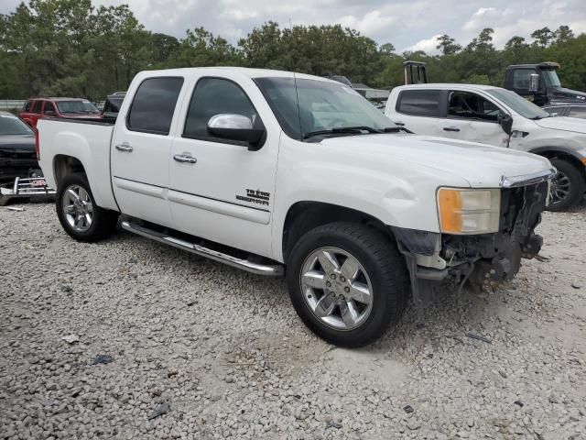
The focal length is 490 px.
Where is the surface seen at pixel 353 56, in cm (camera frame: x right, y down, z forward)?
(563, -1512, 4488)

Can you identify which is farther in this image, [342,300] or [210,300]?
[210,300]

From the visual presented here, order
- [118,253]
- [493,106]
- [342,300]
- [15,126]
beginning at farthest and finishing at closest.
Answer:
[15,126] > [493,106] > [118,253] > [342,300]

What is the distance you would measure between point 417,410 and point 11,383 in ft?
7.78

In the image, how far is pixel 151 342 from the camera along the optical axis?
11.1ft

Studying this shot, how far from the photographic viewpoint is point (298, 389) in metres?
2.91

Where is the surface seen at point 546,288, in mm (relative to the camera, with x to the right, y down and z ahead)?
(2283, 615, 4375)

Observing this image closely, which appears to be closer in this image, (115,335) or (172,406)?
(172,406)

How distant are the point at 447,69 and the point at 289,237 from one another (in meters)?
66.3

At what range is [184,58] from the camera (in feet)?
136

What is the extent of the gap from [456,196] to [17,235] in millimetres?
5297

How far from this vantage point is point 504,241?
3.14 m

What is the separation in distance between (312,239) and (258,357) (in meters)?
0.86

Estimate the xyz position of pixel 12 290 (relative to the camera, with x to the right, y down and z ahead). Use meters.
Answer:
(-2.44, 0.61, 4.21)

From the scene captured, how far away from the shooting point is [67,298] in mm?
4062

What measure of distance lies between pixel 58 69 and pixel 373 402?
3969 cm

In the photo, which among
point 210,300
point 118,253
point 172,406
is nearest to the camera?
point 172,406

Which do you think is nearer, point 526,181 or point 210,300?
point 526,181

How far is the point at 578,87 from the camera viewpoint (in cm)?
4841

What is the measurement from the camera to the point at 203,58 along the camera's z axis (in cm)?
4031

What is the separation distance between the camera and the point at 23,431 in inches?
98.1

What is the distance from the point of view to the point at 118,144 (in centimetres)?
463

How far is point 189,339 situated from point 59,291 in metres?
1.50
